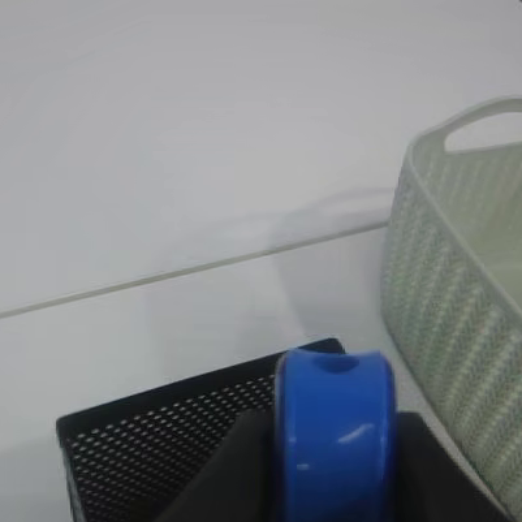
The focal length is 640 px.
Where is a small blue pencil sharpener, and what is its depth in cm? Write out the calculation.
Pixel: (336, 397)
Endpoints: (274, 482), (392, 485)
Span in pixels = √((392 - 274)² + (485 - 482)²) = 118 px
Physical span ≈ 1.8 cm
Depth = focal length · physical span / span in pixels = 640 · 1.8 / 118 = 9.8 cm
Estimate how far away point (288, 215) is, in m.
0.37
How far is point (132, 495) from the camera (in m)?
0.17
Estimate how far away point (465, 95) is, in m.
0.52
